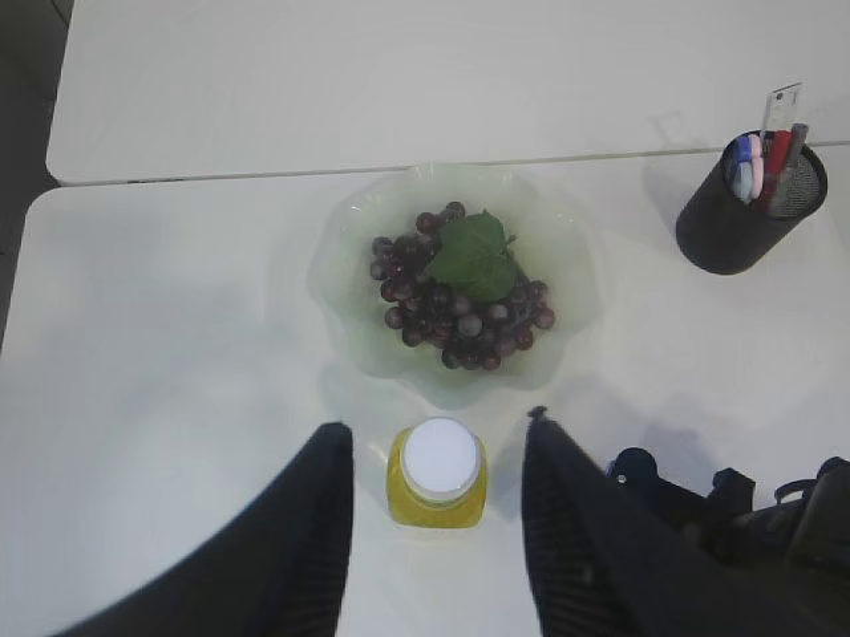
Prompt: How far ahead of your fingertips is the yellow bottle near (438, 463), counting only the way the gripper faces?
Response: about 6.8 inches

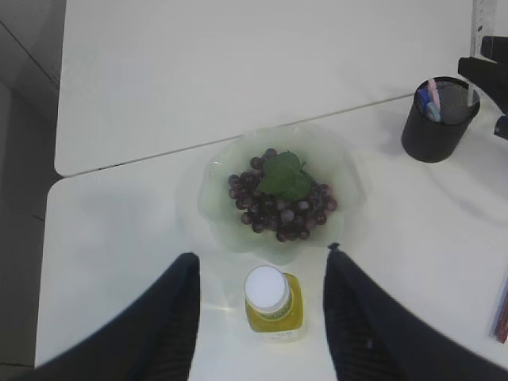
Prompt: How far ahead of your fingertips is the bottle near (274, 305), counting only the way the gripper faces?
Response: about 7.2 inches

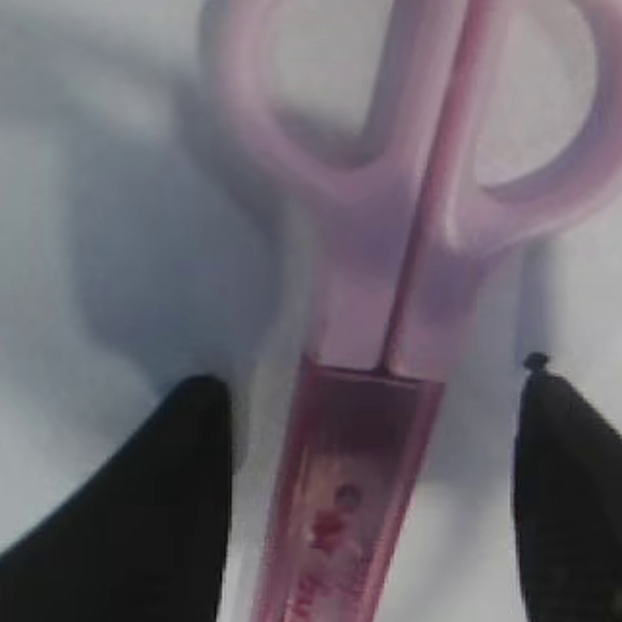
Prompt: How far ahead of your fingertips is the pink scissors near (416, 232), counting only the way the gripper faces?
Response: about 0.3 inches

